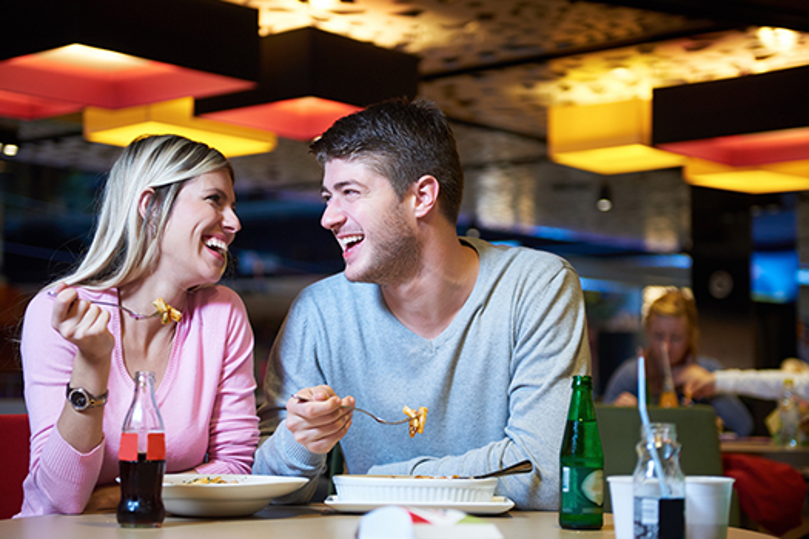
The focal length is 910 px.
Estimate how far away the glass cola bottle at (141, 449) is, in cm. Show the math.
Endpoints: (143, 371), (140, 528)
Actual span ≈ 22.4 cm
Span in the image = sqrt((143 - 140)^2 + (528 - 371)^2) = 157 px
Depth = focal length * actual span / span in the image = 910 * 22.4 / 157 = 129.8 cm
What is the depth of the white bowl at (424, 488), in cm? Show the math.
Endpoints: (335, 489), (496, 489)
Actual span ≈ 24.8 cm
Span in the image = 496 - 335 = 161 px
Depth = focal length * actual span / span in the image = 910 * 24.8 / 161 = 140.2 cm
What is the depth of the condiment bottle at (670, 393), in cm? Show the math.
Endpoints: (667, 375), (669, 408)
Actual span ≈ 15.2 cm
Span in the image = sqrt((669 - 667)^2 + (408 - 375)^2) = 33 px
Depth = focal length * actual span / span in the image = 910 * 15.2 / 33 = 419.2 cm
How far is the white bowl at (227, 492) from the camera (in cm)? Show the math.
Endpoints: (164, 479), (308, 482)
Actual span ≈ 21.9 cm
Span in the image = sqrt((308 - 164)^2 + (482 - 479)^2) = 144 px
Depth = focal length * actual span / span in the image = 910 * 21.9 / 144 = 138.4 cm
